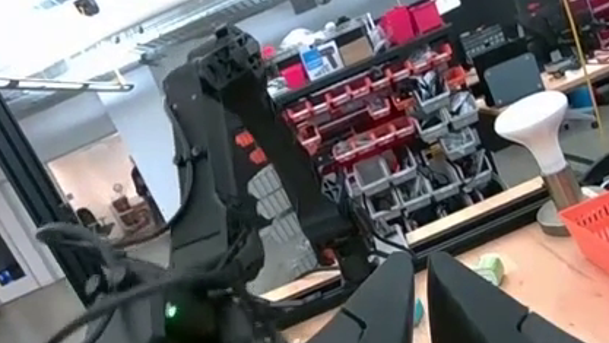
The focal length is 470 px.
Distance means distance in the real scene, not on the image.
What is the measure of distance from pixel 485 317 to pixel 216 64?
1.598ft

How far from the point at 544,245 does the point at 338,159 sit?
1724mm

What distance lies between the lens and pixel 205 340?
343mm

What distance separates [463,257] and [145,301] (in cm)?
46.9

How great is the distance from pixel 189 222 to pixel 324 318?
320 mm

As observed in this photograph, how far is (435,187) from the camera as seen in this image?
2.244 metres

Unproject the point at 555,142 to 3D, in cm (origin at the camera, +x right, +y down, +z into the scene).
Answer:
(32.3, -3.8, 56.8)

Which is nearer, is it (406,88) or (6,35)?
(406,88)

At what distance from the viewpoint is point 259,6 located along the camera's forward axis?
4.587 m

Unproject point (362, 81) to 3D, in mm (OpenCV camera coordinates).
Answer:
(284, -431, 2248)

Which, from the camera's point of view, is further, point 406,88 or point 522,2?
point 522,2

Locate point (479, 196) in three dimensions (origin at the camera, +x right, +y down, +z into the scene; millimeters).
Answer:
(869, 122, 2239)

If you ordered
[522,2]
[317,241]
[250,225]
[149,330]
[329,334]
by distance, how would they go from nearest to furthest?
[329,334] → [149,330] → [250,225] → [317,241] → [522,2]

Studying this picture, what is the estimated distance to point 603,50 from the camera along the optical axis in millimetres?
2300

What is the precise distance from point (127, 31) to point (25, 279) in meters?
2.415

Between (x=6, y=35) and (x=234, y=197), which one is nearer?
(x=234, y=197)

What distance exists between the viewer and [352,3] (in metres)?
4.436

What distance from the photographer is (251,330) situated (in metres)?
0.372

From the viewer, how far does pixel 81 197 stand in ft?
15.354

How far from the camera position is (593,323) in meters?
0.397

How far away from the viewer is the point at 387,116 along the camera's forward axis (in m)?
2.251

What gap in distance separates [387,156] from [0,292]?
3.988 m

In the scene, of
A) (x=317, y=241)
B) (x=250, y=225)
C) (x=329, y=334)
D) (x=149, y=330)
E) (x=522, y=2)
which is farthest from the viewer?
(x=522, y=2)
